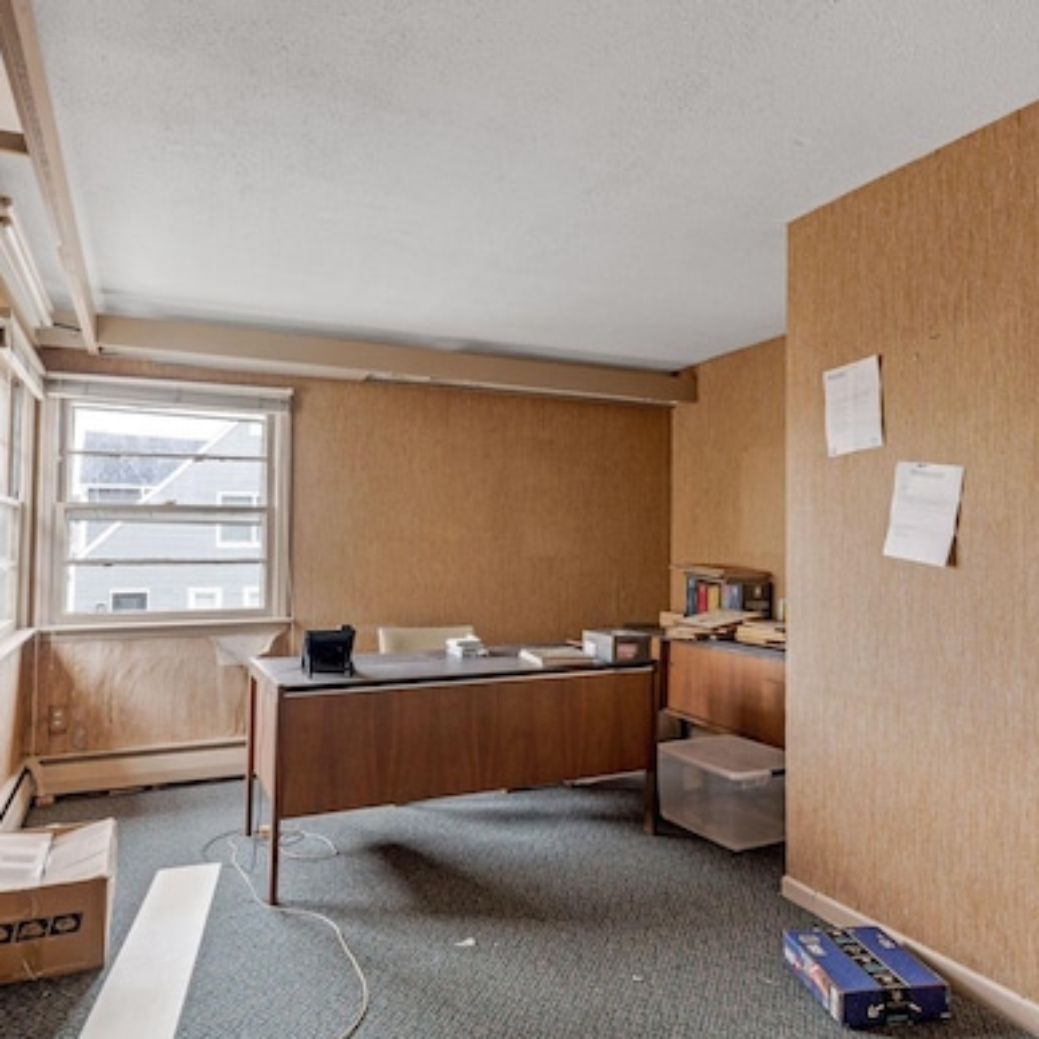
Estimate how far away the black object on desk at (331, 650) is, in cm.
304.9
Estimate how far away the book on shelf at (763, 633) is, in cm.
399.6
